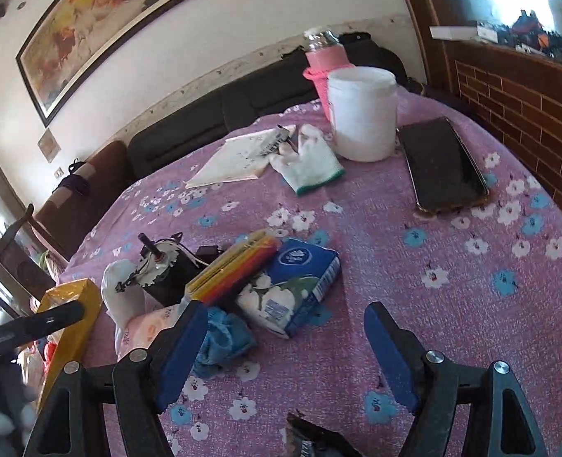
### Which one is farther, camera-wise: point [218, 92] or the glove @ [310, 162]? (Use 'skip' if it's out of view.)
point [218, 92]

### Locate a phone and estimate the distance from the camera (inches). (Use 'skip' if it's out of view.)
[442, 166], 8.6 inches

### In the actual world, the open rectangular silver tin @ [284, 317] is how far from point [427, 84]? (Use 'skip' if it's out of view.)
skip

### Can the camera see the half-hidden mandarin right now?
nope

### Point to a dark sofa, then give the depth in inches. (Use 'skip' if it's out of view.)
[223, 117], 54.2 inches

### Please tell me the depth of point [119, 348] as seen from the camera.
around 8.1 inches

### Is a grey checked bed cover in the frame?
nope

